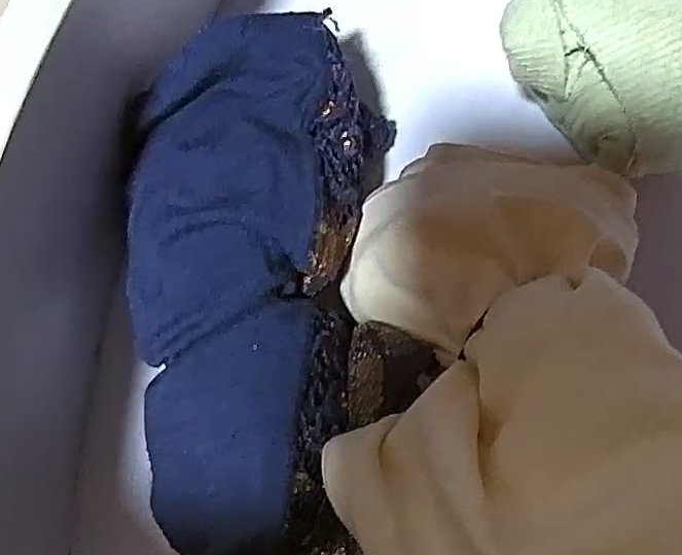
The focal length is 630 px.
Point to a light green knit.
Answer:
[639, 53]

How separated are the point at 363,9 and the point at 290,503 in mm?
238

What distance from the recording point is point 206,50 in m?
0.25

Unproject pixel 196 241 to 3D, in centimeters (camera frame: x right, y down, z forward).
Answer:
(-5.3, -1.5, 22.9)

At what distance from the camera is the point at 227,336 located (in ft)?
0.74

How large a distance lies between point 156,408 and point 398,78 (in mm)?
185

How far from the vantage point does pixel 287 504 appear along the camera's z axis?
0.21 metres

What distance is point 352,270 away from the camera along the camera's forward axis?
236mm

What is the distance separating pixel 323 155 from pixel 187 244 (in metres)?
0.06

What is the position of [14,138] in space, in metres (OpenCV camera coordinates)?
(-0.110, -0.052, 0.191)

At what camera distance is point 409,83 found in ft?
0.98

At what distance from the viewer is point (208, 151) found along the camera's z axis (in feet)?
0.77

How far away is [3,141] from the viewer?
0.19m

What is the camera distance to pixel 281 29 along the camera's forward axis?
0.812ft
